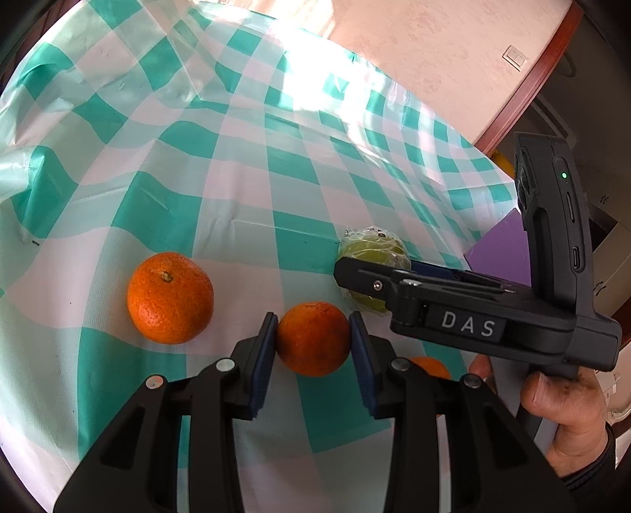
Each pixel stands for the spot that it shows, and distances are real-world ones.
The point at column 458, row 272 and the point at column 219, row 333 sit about 162 millimeters from each other.
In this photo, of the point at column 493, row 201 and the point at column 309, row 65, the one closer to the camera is the point at column 309, row 65.
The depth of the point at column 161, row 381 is 62 millimeters.
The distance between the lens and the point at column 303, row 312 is 106 millimeters.
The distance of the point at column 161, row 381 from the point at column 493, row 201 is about 655 millimeters.
